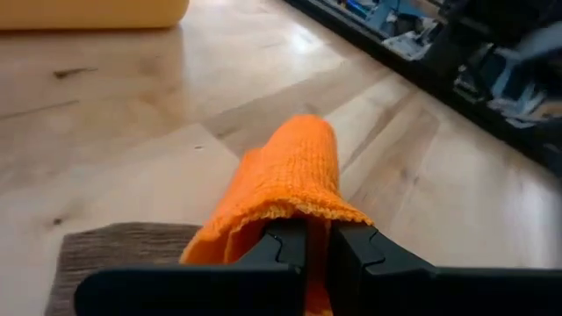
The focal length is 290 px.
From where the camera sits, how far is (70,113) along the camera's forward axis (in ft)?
0.50

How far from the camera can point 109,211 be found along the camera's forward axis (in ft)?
0.40

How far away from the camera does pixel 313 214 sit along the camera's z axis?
0.08m

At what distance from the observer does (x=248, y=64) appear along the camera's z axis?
0.26 meters

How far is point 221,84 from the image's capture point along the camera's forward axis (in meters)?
0.22

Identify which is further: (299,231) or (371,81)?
(371,81)

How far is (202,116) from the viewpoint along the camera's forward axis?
0.620 feet

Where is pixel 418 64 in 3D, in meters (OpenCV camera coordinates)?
(0.188, -0.133, 0.393)

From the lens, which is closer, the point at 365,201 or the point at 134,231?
the point at 134,231

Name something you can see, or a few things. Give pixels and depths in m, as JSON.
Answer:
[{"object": "brown cloth", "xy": [123, 250], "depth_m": 0.113}]

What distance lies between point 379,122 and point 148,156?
213mm

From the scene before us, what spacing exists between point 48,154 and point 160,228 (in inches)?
2.50

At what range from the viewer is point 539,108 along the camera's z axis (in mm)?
349

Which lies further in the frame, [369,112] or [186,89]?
[369,112]

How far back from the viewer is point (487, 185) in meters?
0.27

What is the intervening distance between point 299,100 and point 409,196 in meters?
0.12

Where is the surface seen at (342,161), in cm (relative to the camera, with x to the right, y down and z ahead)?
(4.4, 0.1, 21.1)

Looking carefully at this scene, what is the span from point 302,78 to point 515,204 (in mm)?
234
